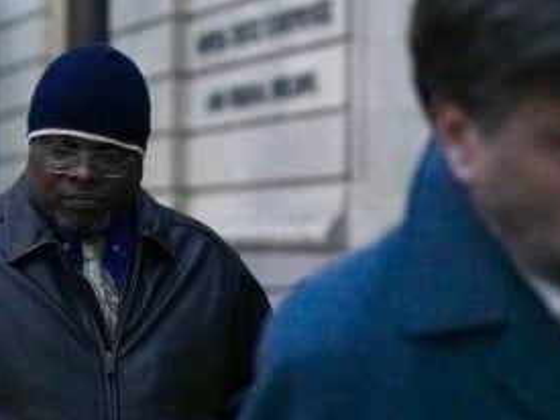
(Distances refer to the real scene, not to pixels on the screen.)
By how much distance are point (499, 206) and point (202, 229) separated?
222cm

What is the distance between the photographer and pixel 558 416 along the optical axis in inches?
65.5

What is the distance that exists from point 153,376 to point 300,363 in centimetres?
196

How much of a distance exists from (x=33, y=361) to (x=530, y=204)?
6.72ft

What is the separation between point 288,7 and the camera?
1523cm

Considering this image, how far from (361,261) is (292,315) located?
0.30 ft

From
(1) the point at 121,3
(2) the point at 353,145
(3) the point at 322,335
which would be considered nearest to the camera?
(3) the point at 322,335

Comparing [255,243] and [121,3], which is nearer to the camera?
[255,243]

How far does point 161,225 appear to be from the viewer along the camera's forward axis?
3831 millimetres

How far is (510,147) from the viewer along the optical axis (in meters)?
1.67

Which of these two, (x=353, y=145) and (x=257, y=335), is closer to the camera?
(x=257, y=335)

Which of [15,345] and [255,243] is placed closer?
[15,345]

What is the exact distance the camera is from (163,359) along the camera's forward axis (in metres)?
3.66

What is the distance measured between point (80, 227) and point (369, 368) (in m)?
2.18

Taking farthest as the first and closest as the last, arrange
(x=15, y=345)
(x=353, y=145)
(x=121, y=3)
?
(x=121, y=3) > (x=353, y=145) > (x=15, y=345)

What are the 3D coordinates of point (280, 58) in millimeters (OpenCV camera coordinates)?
(0, -1216, 15432)

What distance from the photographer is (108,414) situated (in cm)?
358

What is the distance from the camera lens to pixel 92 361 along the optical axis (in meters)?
3.61

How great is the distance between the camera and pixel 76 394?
3575 mm

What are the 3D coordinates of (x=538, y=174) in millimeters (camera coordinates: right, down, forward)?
(224, -31, 1665)

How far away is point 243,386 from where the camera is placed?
3.83 meters

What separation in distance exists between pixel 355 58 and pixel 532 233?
41.4 ft

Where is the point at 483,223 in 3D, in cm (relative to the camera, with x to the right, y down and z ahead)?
(18, 1, 174)
